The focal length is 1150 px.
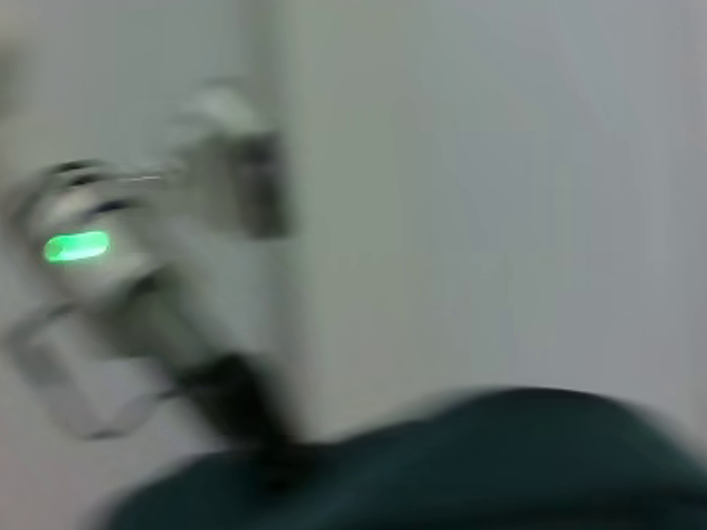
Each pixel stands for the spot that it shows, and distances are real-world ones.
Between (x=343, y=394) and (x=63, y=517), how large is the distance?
1.381ft

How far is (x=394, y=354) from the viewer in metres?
1.205

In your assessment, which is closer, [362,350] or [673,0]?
[673,0]

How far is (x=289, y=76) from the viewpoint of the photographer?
1440mm

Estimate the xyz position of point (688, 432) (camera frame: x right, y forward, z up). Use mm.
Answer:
(216, 755, -107)

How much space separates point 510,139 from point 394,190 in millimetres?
254

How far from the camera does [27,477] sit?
58.48 inches

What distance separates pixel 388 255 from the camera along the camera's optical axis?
119.2cm

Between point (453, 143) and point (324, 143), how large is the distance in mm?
350

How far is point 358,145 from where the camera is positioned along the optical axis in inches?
48.97

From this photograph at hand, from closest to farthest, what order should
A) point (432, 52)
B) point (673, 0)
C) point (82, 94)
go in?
point (673, 0)
point (432, 52)
point (82, 94)

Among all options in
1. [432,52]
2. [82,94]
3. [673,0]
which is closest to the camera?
[673,0]

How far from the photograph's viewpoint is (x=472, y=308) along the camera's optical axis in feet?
3.349

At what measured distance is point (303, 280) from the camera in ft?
4.836

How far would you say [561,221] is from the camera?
0.868m

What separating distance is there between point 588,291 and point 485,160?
0.574 ft

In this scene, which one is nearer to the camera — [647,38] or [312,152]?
[647,38]

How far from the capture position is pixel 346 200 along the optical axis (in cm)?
129.3

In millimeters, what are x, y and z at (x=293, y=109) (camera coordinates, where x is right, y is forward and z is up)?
(-76, 1446, 197)

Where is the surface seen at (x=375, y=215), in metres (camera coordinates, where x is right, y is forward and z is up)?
(0.023, 1.216, 0.052)

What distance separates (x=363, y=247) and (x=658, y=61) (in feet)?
1.857

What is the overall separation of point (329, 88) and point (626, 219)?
1.936 feet

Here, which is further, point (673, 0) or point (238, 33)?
point (238, 33)
